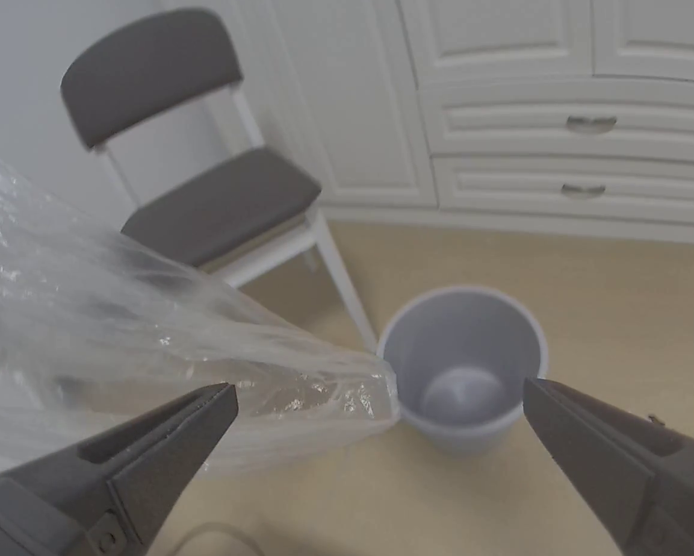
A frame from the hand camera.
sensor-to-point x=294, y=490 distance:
55.5 cm
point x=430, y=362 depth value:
56.6 cm
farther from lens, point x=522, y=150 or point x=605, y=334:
point x=522, y=150
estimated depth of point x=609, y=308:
56.8 cm
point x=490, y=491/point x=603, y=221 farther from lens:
point x=603, y=221
